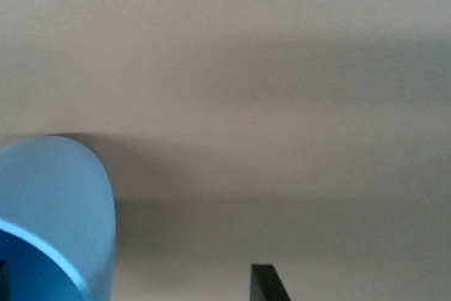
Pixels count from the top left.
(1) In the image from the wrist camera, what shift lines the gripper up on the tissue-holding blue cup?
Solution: left 2.8 cm, up 3.4 cm
